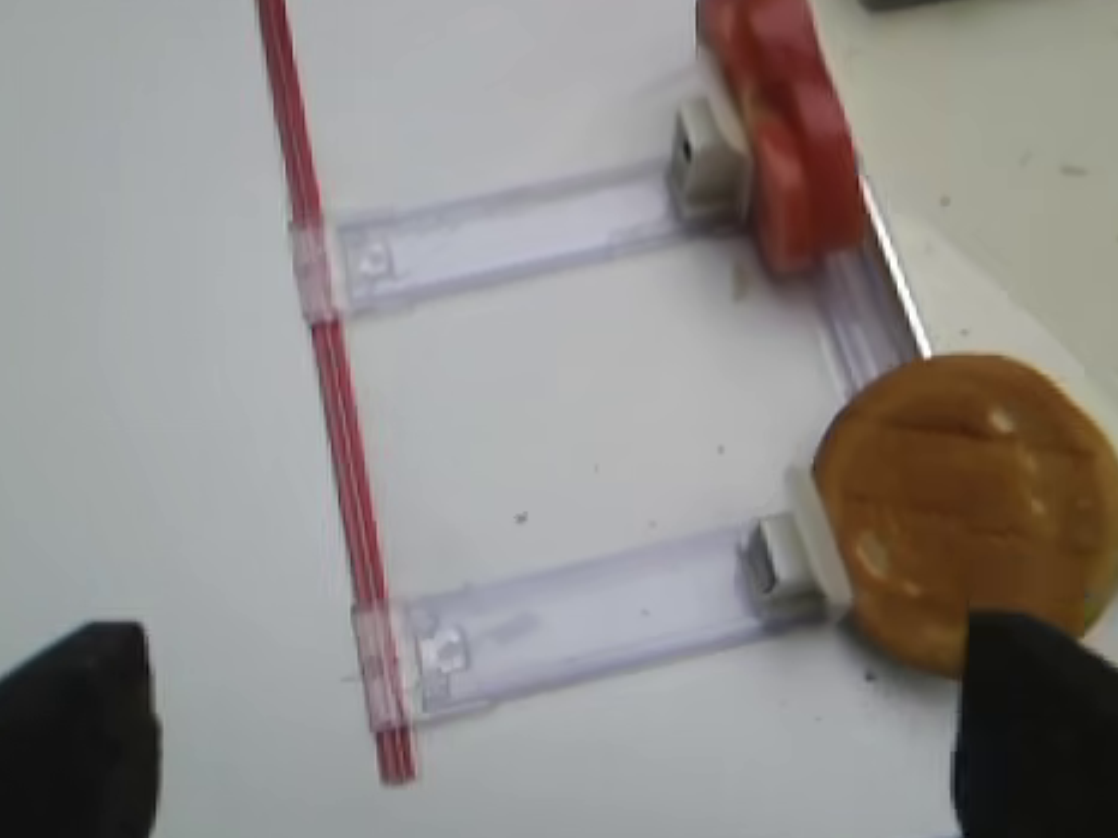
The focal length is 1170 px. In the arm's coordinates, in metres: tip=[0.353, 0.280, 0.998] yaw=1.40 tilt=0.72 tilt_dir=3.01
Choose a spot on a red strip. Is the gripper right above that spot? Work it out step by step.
Red strip: at (394, 745)
Going straight down, the gripper lands at: (577, 798)
Error right in the picture ≈ -0.054 m
Error up in the picture ≈ 0.015 m
Picture right, in the arm's axes = (cos(yaw), sin(yaw)) = (cos(1.40), sin(1.40)) = (0.170, 0.985)
Picture up, in the arm's axes = (-sin(yaw), cos(yaw)) = (-0.985, 0.170)
Move = error right × picture right + error up × picture up = -0.054 × (0.170, 0.985) + 0.015 × (-0.985, 0.170) = (-0.024, -0.051) m
Goal = tip + move = (0.353, 0.280) + (-0.024, -0.051) = (0.329, 0.229) m
Distance to move = √((-0.024)² + (-0.051)²) = 0.056 m
Lined up (within 0.02 m)? 0.056 ≥ 0.02, so no
